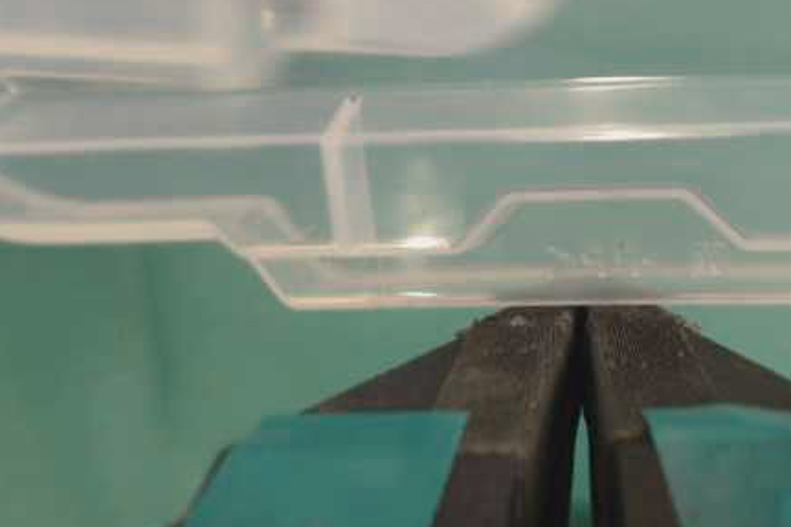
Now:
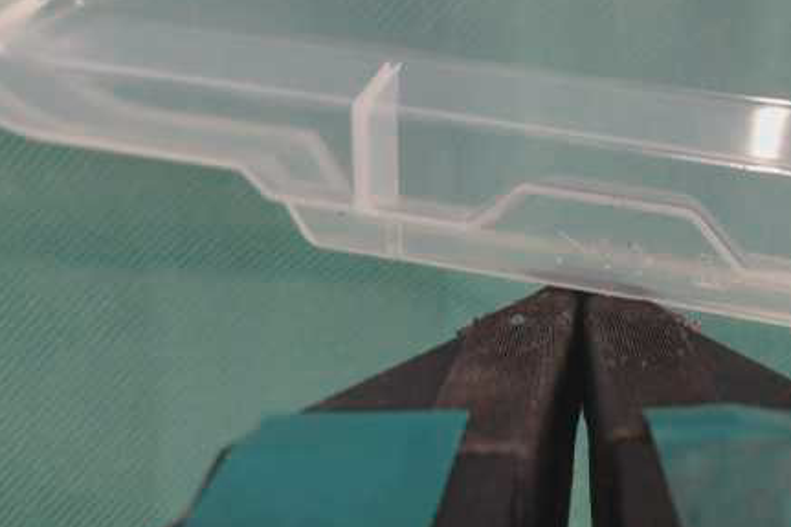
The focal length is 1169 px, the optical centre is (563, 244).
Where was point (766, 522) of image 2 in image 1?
on the gripper
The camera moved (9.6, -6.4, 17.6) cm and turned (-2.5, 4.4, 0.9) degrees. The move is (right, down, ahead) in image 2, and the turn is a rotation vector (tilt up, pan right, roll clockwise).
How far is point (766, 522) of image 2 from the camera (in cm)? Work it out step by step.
Match in image 1: it moves with the camera, so can't triangulate
Depth by eye ≈ 7.4 cm
